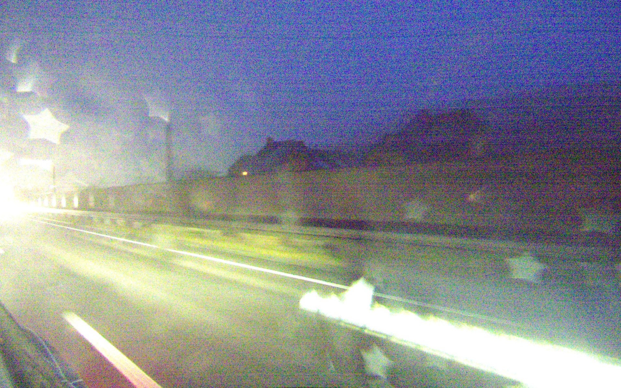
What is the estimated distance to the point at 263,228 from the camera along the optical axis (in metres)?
8.39

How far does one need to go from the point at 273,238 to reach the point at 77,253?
5.41 meters

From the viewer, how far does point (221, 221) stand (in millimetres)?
9484

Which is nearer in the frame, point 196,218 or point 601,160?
point 601,160

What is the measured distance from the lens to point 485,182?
19.4 ft

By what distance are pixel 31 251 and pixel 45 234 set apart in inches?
238

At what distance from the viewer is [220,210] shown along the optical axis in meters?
11.5

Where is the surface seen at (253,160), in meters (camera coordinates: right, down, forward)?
(-9.85, -5.88, 60.28)

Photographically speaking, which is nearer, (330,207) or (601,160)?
(601,160)

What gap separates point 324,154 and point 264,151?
1880cm

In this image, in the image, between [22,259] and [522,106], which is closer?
[522,106]

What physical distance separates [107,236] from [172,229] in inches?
98.0

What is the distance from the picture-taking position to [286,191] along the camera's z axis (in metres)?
9.26

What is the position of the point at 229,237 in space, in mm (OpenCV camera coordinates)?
(-2420, 1386, 10269)

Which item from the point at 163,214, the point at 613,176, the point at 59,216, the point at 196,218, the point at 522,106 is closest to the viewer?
the point at 613,176

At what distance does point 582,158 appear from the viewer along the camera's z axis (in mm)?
4981

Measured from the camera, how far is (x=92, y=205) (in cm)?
2171

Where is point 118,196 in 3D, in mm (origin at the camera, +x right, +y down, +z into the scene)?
(-10649, 214, 18397)

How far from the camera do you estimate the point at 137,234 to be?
45.2ft

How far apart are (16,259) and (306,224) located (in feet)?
24.0

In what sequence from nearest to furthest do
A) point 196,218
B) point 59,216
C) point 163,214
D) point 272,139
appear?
point 196,218 → point 163,214 → point 59,216 → point 272,139

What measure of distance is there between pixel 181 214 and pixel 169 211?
1.05 m

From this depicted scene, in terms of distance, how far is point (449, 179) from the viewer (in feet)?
20.7
